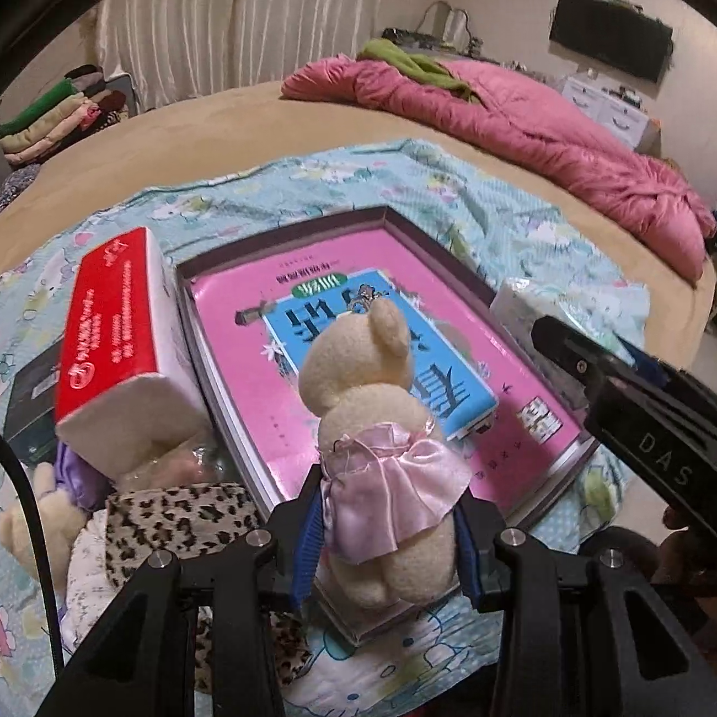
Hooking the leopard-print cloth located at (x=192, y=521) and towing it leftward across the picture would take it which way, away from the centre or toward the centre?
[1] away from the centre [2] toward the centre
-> 1
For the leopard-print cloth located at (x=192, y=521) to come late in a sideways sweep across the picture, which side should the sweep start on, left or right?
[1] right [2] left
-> 1
